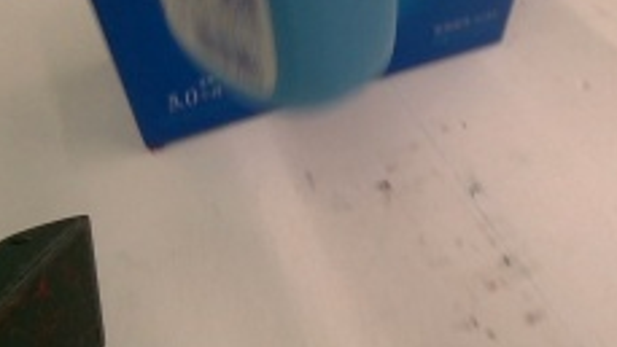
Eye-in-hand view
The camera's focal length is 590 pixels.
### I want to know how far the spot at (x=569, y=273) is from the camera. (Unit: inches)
Somewhere near 11.0 in.

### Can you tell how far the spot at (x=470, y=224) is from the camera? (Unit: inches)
Estimated at 11.9 in.

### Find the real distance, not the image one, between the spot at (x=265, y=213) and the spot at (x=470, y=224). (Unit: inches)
Just about 4.2 in.

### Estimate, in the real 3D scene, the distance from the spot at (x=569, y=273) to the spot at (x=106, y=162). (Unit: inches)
About 10.1 in.

